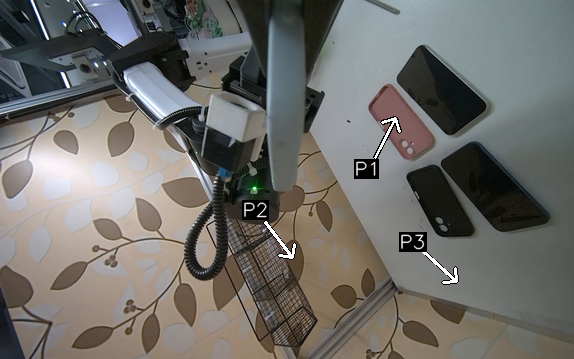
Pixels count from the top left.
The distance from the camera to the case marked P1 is 17.1 inches.
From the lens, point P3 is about 18.6 inches away.
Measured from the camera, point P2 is 27.3 inches away.
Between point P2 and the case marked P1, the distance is 20.0 inches.
